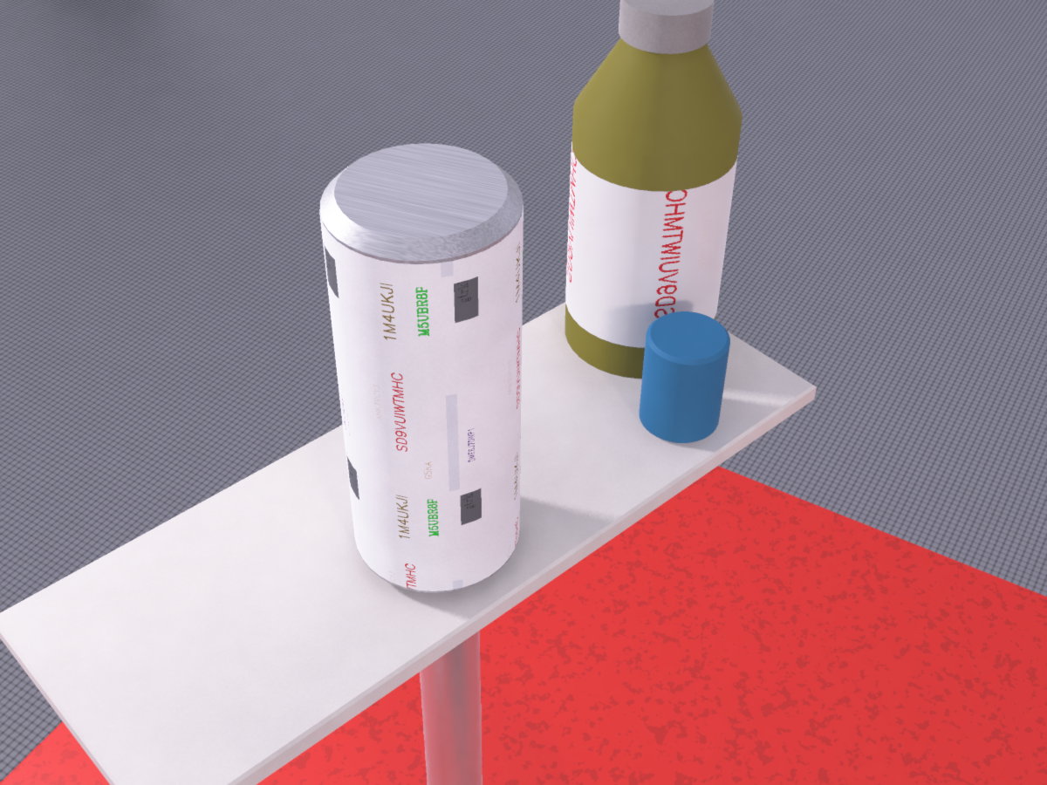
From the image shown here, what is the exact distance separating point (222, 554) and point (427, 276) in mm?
145

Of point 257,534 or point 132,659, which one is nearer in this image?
point 132,659

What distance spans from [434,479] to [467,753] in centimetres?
19.9

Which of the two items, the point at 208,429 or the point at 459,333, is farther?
the point at 208,429

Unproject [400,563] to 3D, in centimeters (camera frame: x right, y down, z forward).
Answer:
(-3.7, 5.2, 40.5)

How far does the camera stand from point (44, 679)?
15.40 inches

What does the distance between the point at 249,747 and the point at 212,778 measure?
13 mm

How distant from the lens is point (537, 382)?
1.618ft

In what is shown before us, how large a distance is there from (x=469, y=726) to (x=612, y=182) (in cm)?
22.4

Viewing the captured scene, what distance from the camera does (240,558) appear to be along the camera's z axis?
42.7 cm

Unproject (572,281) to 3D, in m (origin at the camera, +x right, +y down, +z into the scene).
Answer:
(0.018, -0.041, 0.489)

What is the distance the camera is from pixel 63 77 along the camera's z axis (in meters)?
2.616

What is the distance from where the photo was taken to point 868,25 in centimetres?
281.9

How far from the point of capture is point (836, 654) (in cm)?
72.8

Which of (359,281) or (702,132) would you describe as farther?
(702,132)

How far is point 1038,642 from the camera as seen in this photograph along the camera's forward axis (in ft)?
2.412

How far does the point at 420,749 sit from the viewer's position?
0.680 metres
